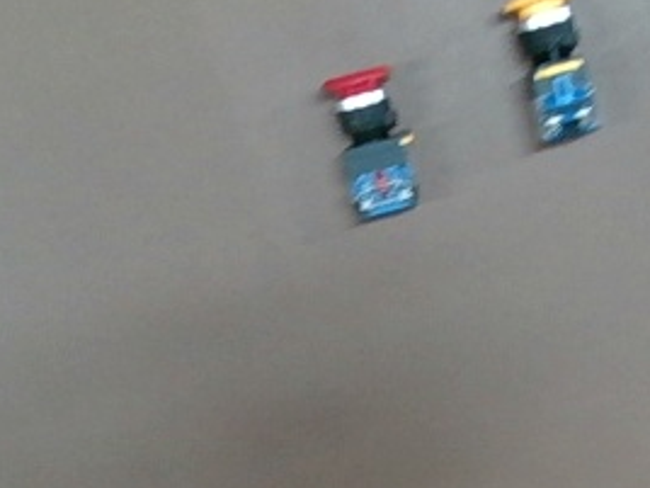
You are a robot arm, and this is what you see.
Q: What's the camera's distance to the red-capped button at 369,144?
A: I'd say 522 millimetres.
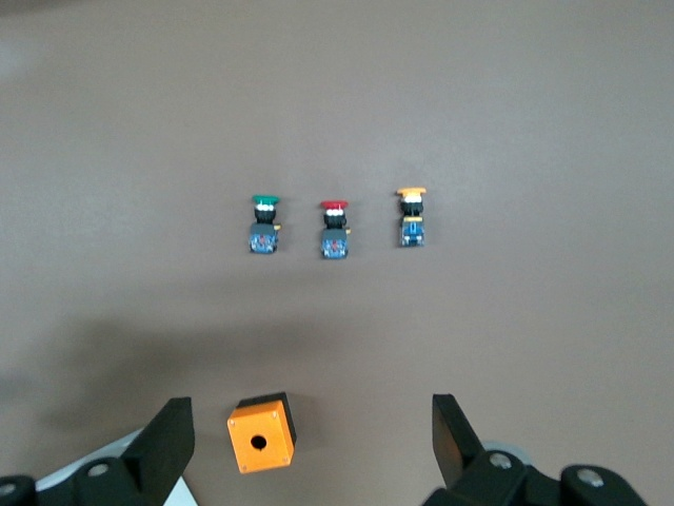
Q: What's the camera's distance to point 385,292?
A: I'd say 582 millimetres.
